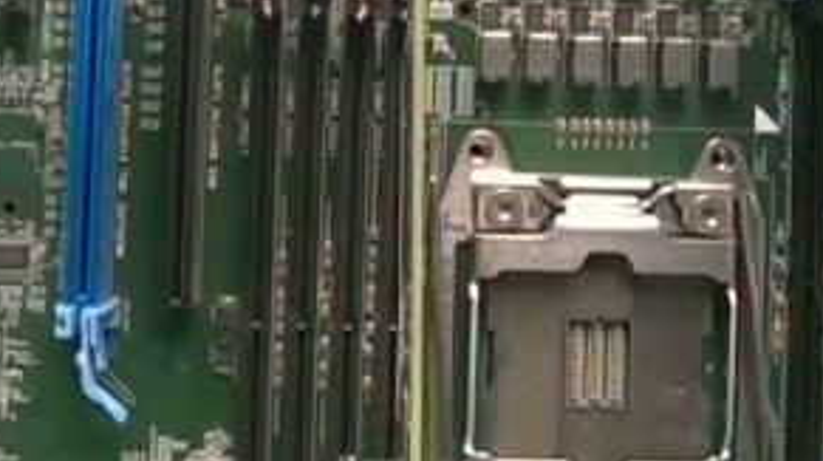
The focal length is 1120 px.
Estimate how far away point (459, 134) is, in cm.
25.7
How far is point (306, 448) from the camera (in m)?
0.250
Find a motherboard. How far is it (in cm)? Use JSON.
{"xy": [151, 131], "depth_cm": 25.6}
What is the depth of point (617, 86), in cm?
25.8
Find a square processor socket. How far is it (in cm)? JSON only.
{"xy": [598, 312], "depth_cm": 25.3}
